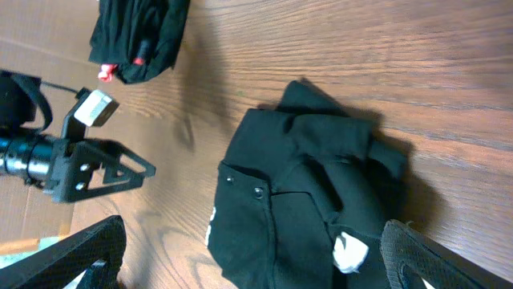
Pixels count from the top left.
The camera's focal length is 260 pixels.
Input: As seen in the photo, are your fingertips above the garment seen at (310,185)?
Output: No.
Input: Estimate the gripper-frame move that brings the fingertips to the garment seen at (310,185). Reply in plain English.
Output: Shift 2.1 in right, 2.6 in down and 5.3 in forward.
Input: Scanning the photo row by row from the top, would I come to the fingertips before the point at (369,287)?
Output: Yes.
